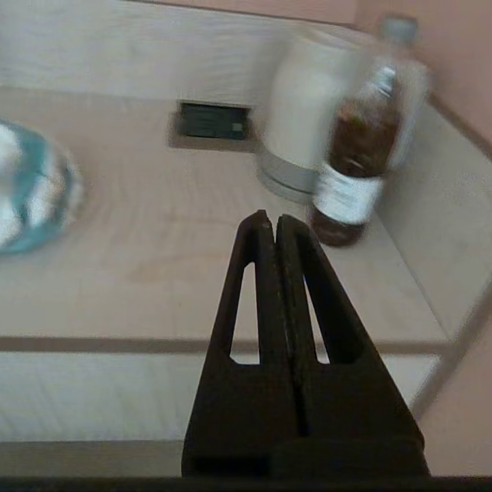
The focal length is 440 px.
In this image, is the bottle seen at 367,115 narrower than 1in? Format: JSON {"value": false}
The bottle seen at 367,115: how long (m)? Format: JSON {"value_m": 0.194}
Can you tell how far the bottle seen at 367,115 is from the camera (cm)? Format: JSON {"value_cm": 38.6}
